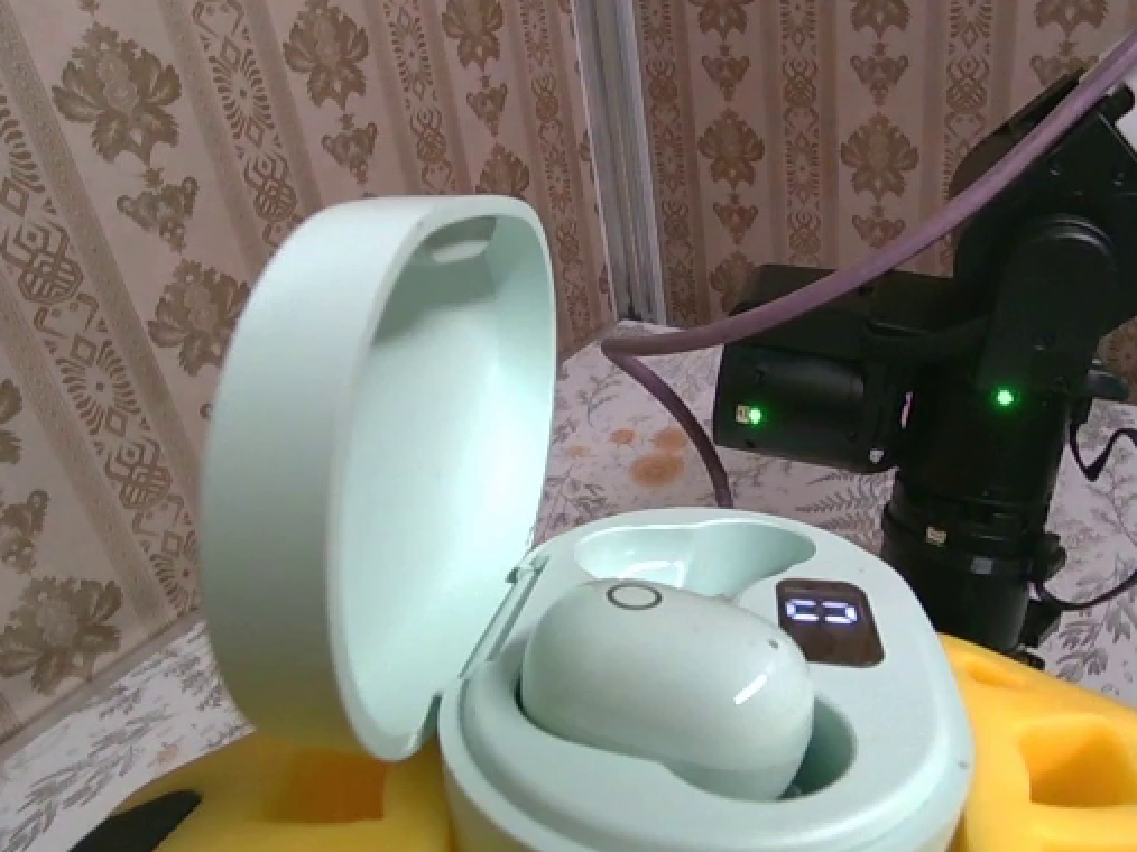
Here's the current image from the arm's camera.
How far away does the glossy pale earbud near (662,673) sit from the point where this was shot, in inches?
Around 2.3 inches
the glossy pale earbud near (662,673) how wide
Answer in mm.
Around 12 millimeters
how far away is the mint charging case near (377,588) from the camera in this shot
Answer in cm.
Around 6.9 centimeters
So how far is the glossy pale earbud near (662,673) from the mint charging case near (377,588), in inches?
Around 1.0 inches
